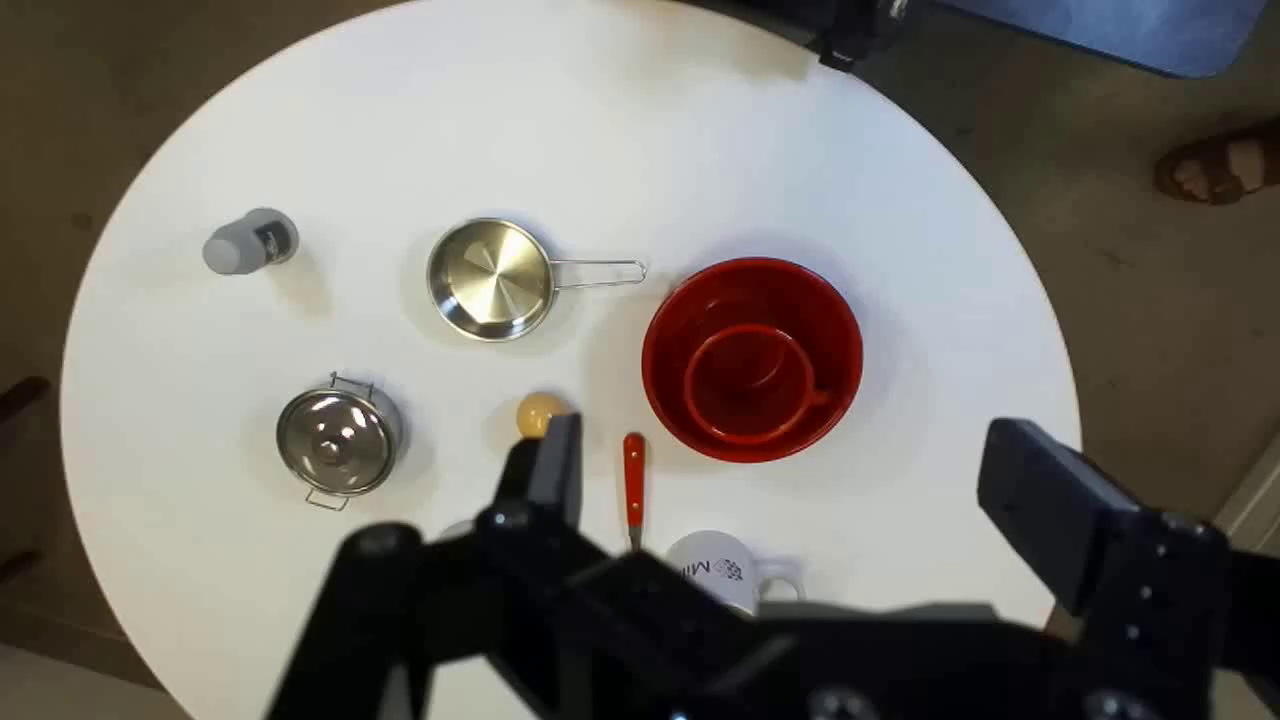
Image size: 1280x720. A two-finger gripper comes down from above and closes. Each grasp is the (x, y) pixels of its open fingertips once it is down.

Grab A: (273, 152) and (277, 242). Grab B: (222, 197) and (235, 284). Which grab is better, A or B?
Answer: B

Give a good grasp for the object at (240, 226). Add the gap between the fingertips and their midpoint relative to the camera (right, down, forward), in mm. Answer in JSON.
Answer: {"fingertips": [[230, 208], [267, 280]], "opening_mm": 57, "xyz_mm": [-291, -88, 543]}

